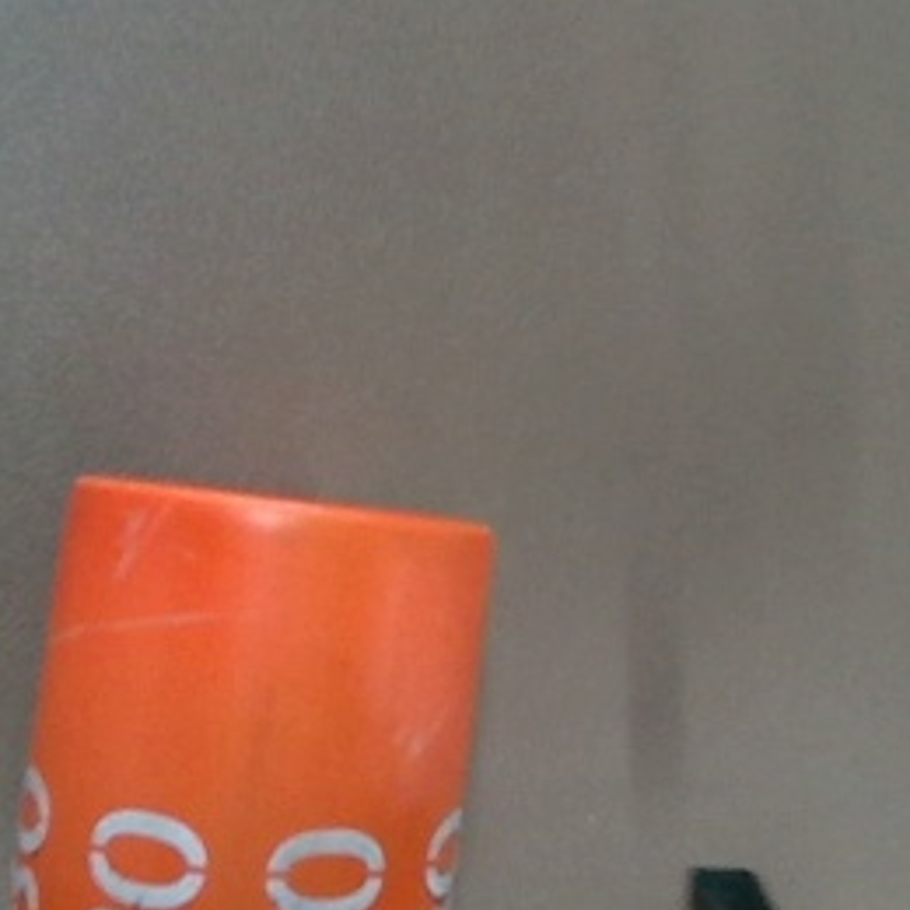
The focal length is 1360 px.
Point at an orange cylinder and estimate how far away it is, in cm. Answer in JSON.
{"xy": [243, 785], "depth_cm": 12.5}
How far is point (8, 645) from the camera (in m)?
0.160
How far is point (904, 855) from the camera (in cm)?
18.7
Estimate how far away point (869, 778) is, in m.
0.187
